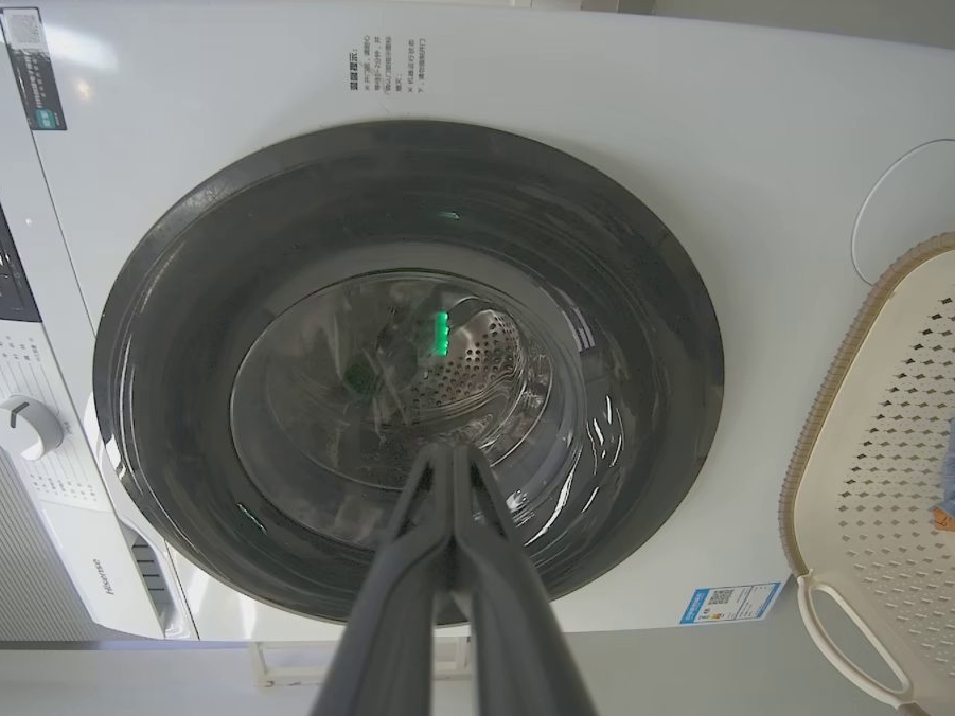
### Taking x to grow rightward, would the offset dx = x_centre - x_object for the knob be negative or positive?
Positive.

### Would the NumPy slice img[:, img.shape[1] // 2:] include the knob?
No.

